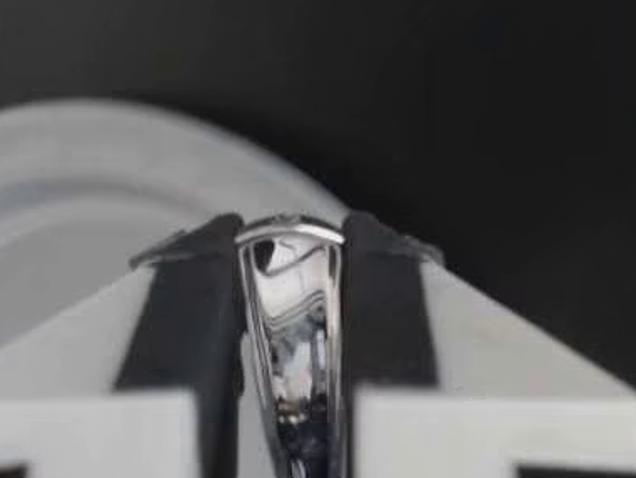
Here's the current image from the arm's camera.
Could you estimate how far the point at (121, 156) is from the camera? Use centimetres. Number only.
29.1
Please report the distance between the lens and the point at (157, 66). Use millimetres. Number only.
293
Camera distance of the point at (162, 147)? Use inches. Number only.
11.2
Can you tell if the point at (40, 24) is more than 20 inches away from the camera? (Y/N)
N.
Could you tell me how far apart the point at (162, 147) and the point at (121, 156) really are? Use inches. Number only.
0.6
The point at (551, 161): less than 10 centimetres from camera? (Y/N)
N.
